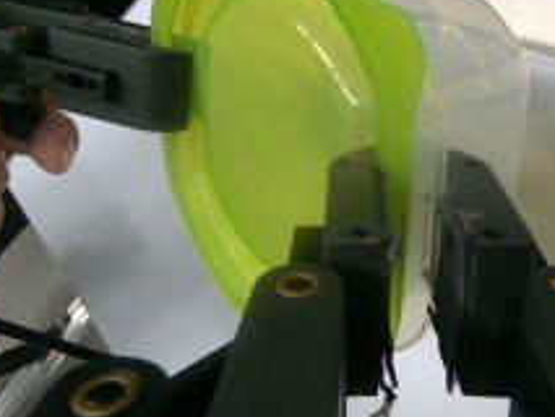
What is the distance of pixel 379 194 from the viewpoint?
0.09m

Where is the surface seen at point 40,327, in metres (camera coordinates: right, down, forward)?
(-0.598, 0.300, 1.554)

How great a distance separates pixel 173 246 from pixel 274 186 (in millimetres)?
197

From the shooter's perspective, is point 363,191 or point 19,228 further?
point 19,228

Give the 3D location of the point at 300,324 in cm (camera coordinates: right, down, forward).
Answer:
(0.3, 1.3, 6.5)

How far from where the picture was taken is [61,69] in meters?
0.16

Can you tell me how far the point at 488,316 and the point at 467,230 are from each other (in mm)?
12

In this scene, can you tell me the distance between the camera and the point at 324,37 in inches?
4.62

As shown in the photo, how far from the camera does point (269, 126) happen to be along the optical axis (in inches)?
5.79

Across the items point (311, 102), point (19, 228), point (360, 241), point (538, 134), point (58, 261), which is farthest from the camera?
point (19, 228)

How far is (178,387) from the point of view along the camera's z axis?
2.50 inches

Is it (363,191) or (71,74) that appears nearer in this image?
(363,191)

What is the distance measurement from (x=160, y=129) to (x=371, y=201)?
0.10 metres

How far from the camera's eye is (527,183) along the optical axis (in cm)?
22.3

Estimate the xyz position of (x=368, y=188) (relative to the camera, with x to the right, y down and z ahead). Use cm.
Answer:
(1.5, -0.3, 9.0)

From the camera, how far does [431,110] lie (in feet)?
0.30

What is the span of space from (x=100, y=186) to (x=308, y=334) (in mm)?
373

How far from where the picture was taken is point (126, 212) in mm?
382

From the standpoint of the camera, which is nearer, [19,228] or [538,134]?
[538,134]

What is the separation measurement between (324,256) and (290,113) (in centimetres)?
6.7

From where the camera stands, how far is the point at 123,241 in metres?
0.37

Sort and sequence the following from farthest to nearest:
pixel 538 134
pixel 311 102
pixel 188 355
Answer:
pixel 188 355
pixel 538 134
pixel 311 102
